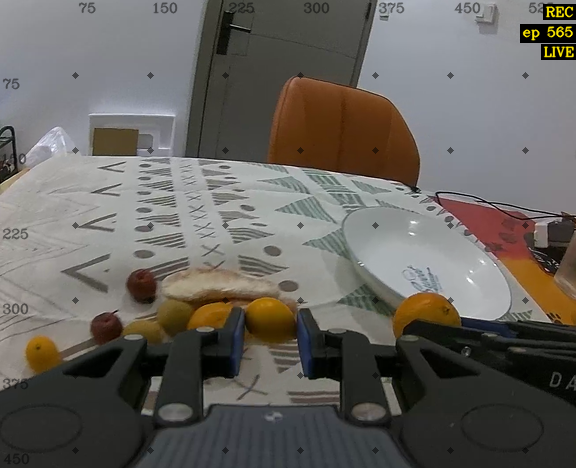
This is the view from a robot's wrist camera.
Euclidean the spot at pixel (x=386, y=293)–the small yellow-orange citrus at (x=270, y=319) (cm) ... 15.6
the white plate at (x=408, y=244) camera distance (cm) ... 39.2
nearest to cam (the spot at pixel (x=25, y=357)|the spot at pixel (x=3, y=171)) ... spot at pixel (x=25, y=357)
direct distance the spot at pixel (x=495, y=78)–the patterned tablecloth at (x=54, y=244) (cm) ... 125.9
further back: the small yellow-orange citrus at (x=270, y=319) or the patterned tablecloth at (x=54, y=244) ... patterned tablecloth
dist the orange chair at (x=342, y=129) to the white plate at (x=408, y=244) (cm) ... 55.0
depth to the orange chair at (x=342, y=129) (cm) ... 85.5
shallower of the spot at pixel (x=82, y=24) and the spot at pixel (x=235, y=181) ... spot at pixel (x=235, y=181)
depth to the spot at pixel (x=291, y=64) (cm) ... 156.4
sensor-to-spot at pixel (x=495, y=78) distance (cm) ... 88.3
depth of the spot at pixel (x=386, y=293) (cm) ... 26.8
